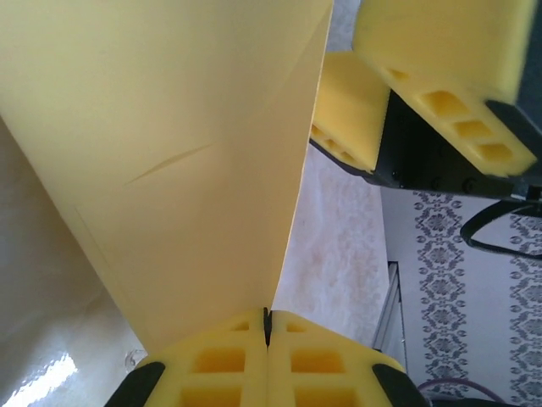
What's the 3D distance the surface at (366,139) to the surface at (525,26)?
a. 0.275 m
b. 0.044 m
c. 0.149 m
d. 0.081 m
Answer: d.
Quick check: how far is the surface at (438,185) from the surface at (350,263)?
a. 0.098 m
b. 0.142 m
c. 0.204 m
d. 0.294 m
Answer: c.
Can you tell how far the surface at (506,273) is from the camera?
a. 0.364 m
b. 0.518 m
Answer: b.
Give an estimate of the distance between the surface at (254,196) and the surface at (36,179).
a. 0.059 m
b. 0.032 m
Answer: a.
